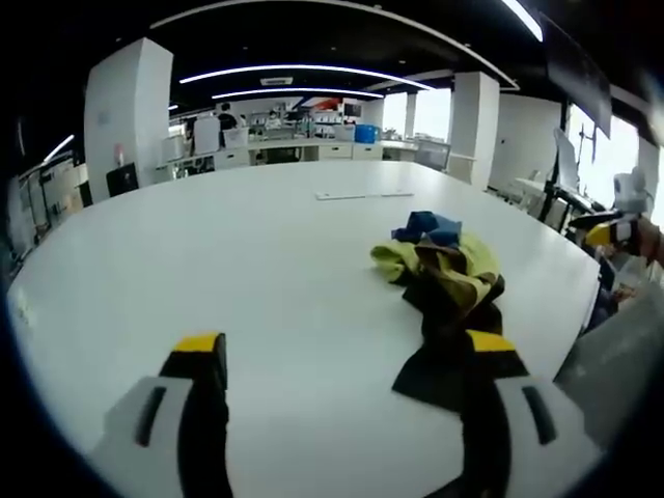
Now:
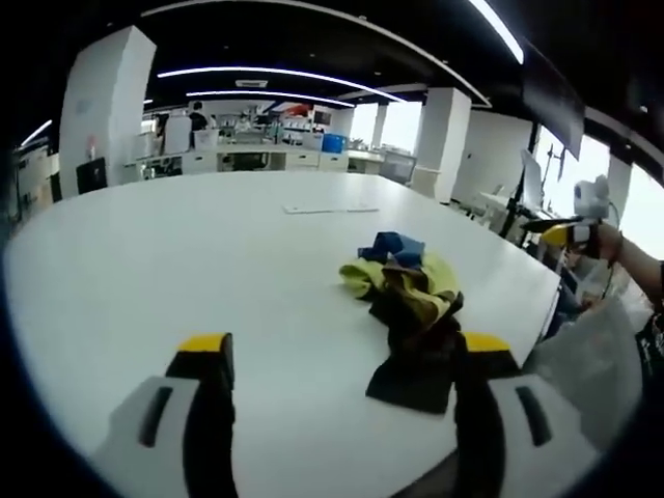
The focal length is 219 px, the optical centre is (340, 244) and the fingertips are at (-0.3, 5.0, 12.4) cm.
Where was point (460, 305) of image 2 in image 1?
[501, 289]
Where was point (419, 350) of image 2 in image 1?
[456, 338]
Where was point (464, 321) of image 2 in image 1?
[504, 309]
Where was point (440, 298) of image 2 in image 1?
[480, 280]
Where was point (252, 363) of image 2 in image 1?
[270, 354]
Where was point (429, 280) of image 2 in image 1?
[467, 260]
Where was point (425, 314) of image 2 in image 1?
[463, 298]
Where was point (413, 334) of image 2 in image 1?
[450, 321]
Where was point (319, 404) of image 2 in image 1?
[337, 399]
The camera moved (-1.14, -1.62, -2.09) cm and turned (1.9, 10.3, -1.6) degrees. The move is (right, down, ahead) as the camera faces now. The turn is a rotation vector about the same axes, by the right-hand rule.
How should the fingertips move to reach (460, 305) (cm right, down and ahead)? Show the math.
In image 1: (501, 289)
Lens distortion: too large to triangulate
Estimated depth ≈ 25.7 cm
Right of the camera ≈ 16.1 cm
Down from the camera ≈ 8.3 cm
Offset = (right, down, depth) − fingertips = (16.1, 8.3, 25.7) − (-0.3, 5.0, 12.4) = (16.4, 3.3, 13.3) cm
Would the fingertips close on that exact spot? no
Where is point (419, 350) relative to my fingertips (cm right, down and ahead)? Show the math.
In image 1: (456, 338)
Lens distortion: too large to triangulate
Estimated depth ≈ 22.0 cm
Right of the camera ≈ 9.1 cm
Down from the camera ≈ 12.2 cm
Offset = (right, down, depth) − fingertips = (9.1, 12.2, 22.0) − (-0.3, 5.0, 12.4) = (9.4, 7.2, 9.6) cm
Would the fingertips close on that exact spot? no
